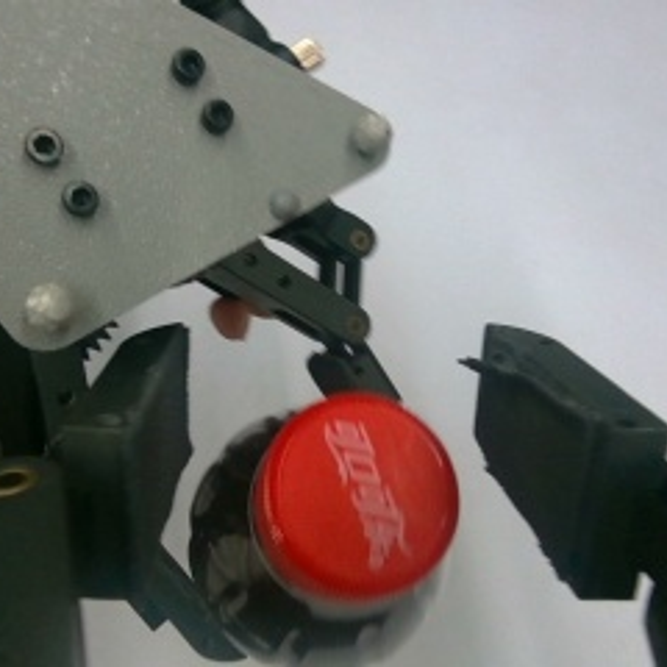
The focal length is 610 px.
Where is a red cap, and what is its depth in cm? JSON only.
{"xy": [359, 498], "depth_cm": 7.9}
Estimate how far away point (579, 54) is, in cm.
40.3
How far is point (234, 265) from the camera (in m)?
0.142
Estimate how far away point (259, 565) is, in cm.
12.4
